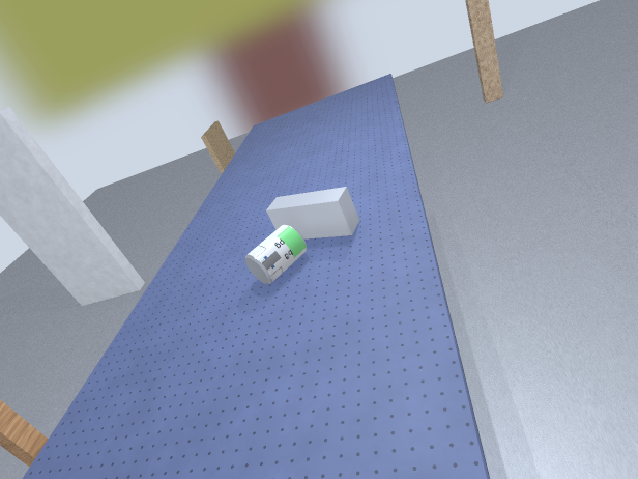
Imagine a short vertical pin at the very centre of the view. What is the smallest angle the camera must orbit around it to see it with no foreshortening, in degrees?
30 deg
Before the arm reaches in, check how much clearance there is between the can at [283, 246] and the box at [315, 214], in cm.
3.1 cm
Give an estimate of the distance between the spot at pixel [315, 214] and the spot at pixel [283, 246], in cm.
10.4 cm
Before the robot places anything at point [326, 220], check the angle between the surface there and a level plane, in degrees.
90 deg
